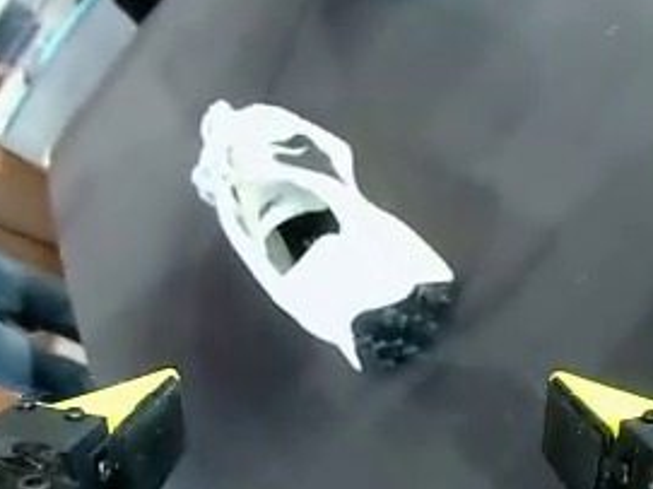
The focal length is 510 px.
teleop here, will the shoe seen at (360, 280) fit between the pads at 7 cm open? Reply YES or NO. NO
What depth would a depth sensor at the camera report for the shoe seen at (360, 280)? (Unit: centimetres) Tell me briefly. 26.8 cm or so.
